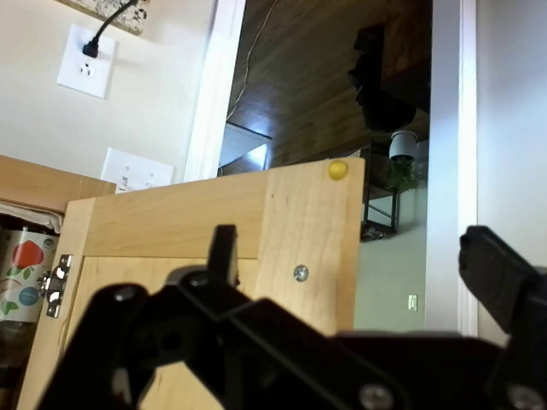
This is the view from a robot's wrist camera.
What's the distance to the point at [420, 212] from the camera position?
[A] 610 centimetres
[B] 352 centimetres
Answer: B
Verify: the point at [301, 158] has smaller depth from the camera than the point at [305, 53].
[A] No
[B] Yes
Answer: A
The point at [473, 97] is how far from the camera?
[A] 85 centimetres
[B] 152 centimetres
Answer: B
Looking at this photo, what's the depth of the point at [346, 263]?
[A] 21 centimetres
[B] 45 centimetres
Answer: A
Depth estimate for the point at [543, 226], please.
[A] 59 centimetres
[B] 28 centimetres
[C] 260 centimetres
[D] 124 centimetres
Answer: D
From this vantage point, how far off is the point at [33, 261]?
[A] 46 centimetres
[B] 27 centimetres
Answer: A
